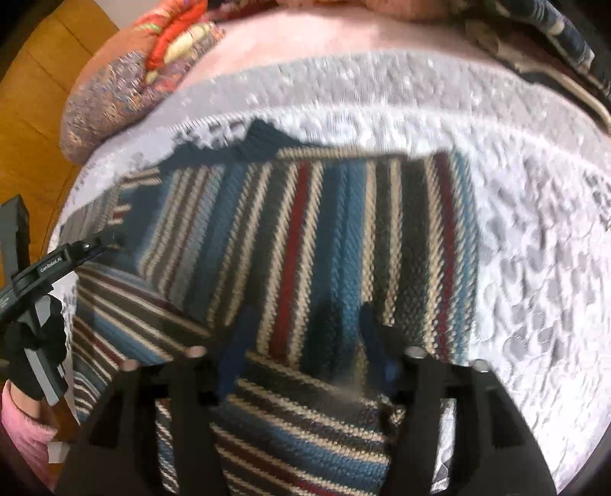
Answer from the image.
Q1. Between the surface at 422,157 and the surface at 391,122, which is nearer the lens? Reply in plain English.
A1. the surface at 422,157

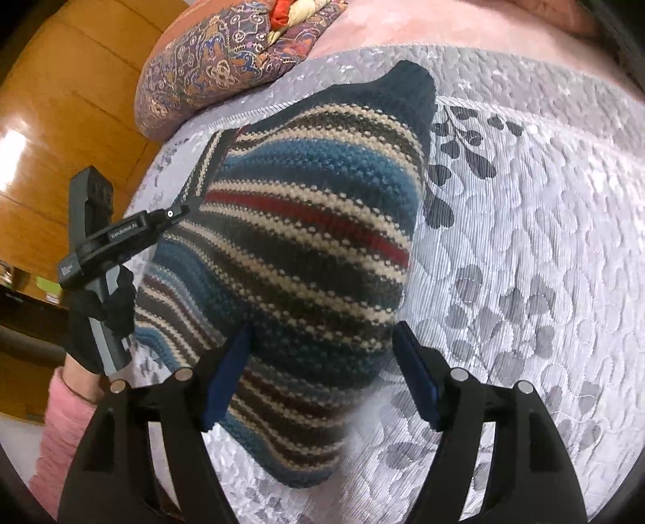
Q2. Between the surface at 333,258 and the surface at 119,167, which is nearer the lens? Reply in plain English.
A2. the surface at 333,258

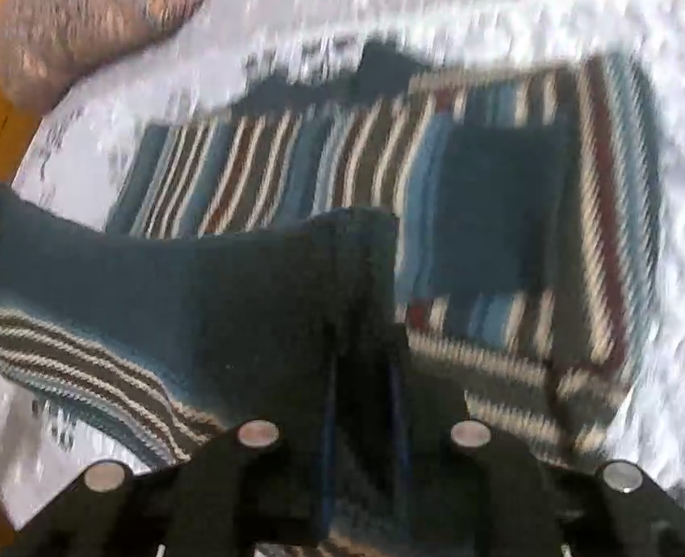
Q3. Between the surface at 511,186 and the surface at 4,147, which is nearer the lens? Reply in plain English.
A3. the surface at 511,186

